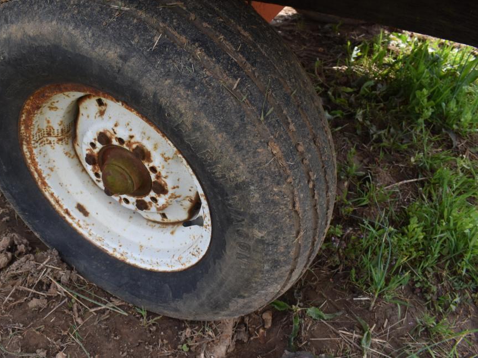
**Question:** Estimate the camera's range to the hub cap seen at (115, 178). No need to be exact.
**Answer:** It's about 1.2 meters away.

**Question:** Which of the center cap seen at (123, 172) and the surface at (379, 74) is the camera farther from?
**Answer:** I'd go with the surface at (379, 74).

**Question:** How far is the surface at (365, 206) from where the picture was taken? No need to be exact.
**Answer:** 1.5 meters, roughly.

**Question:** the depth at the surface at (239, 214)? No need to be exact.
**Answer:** The depth is 1.1 meters.

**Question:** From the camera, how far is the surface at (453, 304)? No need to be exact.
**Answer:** It's about 1.4 meters away.

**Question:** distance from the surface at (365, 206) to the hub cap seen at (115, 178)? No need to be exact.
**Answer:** It's about 0.5 meters.

